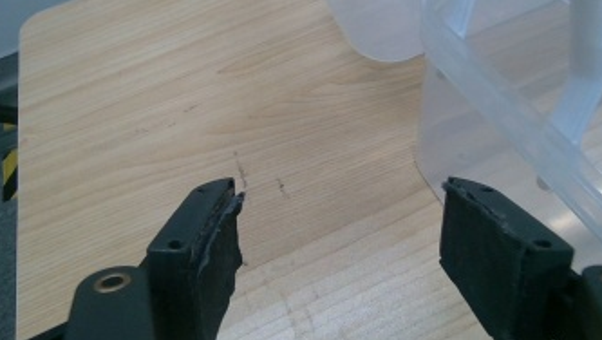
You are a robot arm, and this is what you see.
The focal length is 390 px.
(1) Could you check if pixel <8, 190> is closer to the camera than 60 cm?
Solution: no
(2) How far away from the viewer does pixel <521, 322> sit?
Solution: 7.4 cm
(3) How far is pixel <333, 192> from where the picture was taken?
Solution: 23.6 cm
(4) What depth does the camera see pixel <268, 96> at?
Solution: 28.6 cm
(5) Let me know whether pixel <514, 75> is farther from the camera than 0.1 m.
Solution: yes
